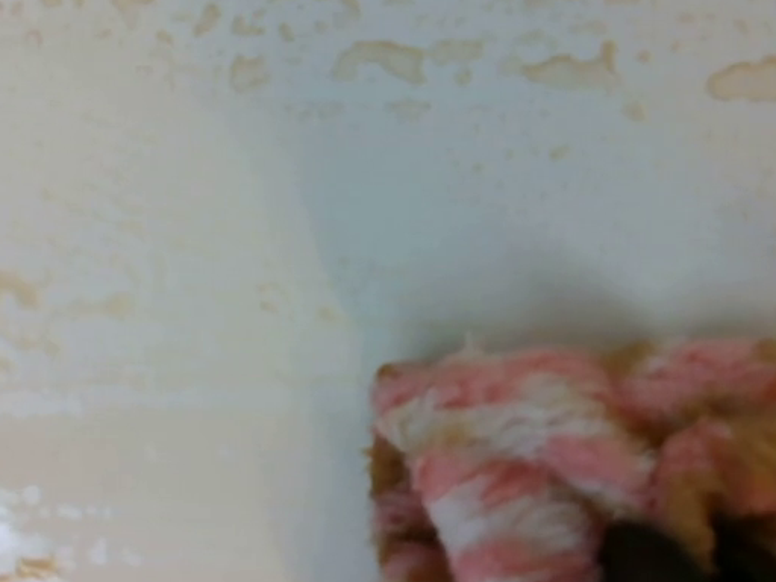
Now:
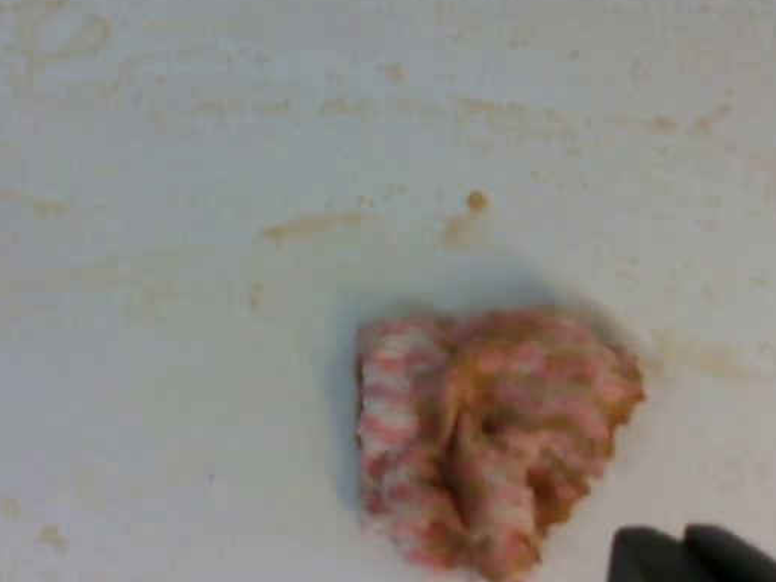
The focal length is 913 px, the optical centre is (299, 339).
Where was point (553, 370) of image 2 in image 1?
out of view
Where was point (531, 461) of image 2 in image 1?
out of view
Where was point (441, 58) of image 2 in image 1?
out of view
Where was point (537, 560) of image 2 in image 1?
out of view
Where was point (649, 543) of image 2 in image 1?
on the gripper
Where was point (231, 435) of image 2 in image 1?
out of view
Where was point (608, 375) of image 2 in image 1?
out of view
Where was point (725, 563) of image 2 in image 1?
on the gripper
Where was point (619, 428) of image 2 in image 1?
out of view
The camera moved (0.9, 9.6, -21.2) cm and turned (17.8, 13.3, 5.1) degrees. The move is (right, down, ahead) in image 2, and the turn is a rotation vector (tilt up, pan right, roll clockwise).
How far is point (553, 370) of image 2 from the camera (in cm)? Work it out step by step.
Match in image 1: out of view, so can't triangulate
Depth ≈ 32.7 cm
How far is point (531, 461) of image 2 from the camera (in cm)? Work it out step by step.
Match in image 1: out of view, so can't triangulate
Depth ≈ 32.2 cm
